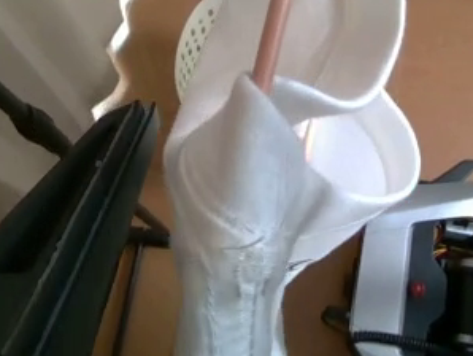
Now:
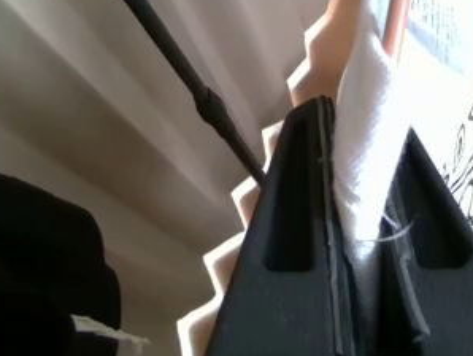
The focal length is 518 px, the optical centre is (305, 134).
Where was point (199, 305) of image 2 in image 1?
hidden
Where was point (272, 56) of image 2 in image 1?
[86, 27]
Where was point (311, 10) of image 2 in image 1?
out of view
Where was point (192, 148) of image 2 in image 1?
[10, 149]
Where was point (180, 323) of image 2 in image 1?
hidden
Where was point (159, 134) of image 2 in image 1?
out of view
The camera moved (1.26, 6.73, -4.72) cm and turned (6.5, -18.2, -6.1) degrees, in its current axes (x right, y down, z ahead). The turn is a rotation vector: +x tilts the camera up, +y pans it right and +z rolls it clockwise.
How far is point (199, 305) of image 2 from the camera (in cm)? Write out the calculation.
Same point in image 1: hidden, so can't triangulate
Depth ~ 129.0 cm
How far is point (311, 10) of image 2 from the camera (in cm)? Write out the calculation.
Same point in image 1: out of view, so can't triangulate
Depth ~ 154.7 cm
